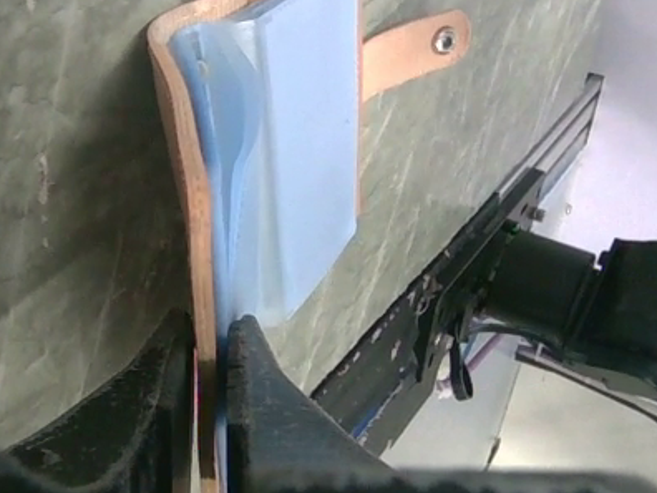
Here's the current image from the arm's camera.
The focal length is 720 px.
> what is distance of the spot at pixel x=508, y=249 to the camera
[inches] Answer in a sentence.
Its depth is about 18.8 inches.
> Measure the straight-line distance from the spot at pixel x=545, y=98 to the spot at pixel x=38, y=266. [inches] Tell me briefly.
17.4 inches
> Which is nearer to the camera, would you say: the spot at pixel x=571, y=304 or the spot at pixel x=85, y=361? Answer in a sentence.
The spot at pixel x=85, y=361 is closest.
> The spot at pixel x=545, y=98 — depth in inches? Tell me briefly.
Roughly 20.4 inches from the viewpoint.
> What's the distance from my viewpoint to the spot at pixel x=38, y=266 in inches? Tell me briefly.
Around 5.8 inches.
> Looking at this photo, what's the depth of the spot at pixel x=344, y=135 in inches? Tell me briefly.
8.3 inches or so.
